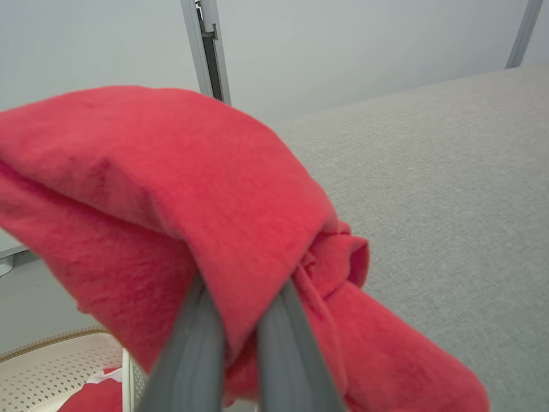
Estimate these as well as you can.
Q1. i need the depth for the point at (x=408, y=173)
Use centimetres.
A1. The camera is 33.7 cm from the point at (x=408, y=173).

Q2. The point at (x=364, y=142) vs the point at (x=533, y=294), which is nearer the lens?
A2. That would be the point at (x=533, y=294).

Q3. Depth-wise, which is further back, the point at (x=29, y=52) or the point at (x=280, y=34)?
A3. The more distant is the point at (x=280, y=34).

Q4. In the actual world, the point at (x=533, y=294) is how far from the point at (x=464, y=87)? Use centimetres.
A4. roughly 45.3 cm

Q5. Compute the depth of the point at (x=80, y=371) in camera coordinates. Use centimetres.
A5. 46.0 cm.

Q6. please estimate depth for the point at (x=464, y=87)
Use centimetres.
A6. 53.8 cm.

